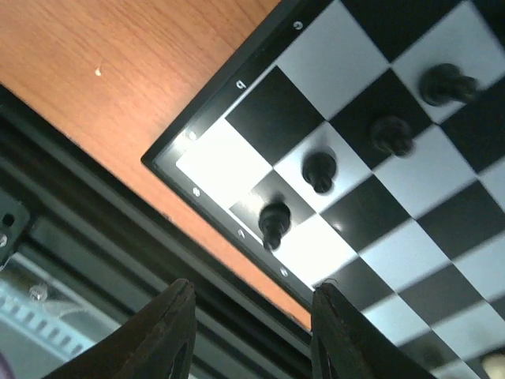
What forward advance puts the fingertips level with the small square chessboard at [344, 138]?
59 millimetres ahead.
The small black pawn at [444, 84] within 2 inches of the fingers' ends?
No
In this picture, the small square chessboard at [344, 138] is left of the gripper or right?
From what I can see, right.
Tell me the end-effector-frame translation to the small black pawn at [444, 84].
Measured from the fingertips in the gripper frame, the small black pawn at [444, 84] lies 68 millimetres right, 58 millimetres up and 47 millimetres forward.
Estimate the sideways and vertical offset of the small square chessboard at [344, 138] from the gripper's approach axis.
Move the gripper 37 millimetres right and 34 millimetres up.
